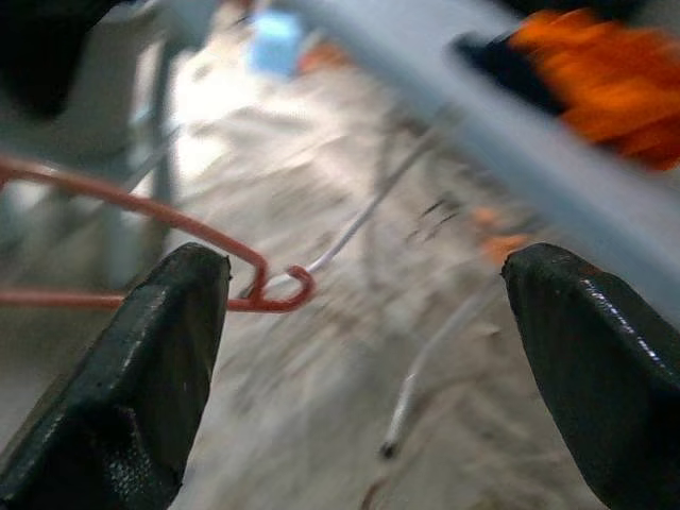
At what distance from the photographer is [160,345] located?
6.6 centimetres

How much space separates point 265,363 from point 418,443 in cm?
39.2

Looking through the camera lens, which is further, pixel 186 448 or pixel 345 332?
pixel 345 332

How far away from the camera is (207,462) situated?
31.97 inches

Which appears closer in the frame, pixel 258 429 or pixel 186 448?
pixel 186 448

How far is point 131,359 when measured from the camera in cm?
6.0

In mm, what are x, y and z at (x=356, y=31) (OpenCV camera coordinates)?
(21, -274, 538)

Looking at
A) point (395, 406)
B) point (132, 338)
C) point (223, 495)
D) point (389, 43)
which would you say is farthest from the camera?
point (395, 406)

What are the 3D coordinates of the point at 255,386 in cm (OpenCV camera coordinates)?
(-18.1, 29.3, 92.5)

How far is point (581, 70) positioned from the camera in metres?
0.561

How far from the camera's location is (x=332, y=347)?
3.487ft

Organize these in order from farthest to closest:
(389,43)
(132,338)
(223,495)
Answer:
1. (223,495)
2. (389,43)
3. (132,338)

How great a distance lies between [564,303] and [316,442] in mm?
911

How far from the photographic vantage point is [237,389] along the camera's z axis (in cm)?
90.9

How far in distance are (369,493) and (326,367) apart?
279mm

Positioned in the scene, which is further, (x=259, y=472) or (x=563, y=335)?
(x=259, y=472)

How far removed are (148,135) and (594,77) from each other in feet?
2.749

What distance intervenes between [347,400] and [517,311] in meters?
0.944

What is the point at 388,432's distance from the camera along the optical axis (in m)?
0.933

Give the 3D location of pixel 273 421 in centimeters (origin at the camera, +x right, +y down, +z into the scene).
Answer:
(-13.7, 35.6, 89.2)

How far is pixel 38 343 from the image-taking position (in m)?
0.839

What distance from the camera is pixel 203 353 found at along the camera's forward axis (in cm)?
8.4
